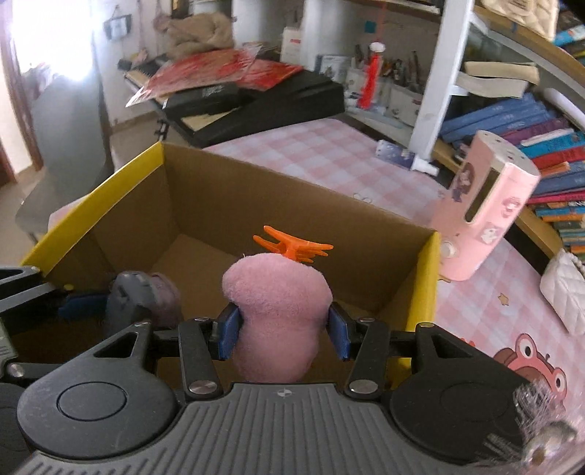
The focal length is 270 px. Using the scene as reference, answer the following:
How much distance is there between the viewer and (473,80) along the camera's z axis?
309 mm

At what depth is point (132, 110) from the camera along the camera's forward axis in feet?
6.519

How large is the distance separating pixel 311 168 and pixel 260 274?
31.3cm

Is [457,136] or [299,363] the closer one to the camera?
[299,363]

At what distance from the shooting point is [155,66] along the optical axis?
82.4 centimetres

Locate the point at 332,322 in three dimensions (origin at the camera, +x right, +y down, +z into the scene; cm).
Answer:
(2.3, 3.7, 12.2)

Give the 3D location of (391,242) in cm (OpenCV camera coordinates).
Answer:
(7.6, 0.0, 17.9)

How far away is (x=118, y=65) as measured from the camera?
1.596 meters

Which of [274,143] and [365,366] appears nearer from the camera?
[365,366]

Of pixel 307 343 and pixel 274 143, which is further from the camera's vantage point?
pixel 274 143

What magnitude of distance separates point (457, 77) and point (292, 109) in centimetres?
32.6

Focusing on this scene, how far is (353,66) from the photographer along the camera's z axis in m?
0.629

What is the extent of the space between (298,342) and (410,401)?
0.263 ft

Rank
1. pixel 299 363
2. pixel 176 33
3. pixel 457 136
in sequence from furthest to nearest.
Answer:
pixel 176 33, pixel 457 136, pixel 299 363

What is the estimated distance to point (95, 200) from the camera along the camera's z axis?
0.549ft

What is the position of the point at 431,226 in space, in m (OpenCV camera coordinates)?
(0.176, -0.019, 0.288)

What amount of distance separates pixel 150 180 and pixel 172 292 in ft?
0.387

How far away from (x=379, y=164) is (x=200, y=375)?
0.446m

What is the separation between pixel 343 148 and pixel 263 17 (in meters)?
0.783

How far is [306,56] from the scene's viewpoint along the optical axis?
24.52 inches

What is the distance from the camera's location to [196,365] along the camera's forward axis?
0.216 feet

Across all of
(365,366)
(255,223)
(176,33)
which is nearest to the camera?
(365,366)

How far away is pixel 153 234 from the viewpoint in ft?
0.823
